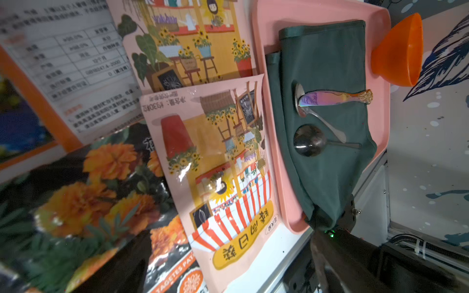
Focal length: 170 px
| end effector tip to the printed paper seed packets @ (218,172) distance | 5.5 centimetres |
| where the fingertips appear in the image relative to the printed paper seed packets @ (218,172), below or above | below |
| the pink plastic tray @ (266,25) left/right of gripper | right |
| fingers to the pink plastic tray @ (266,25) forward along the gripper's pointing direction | 13.6 centimetres |
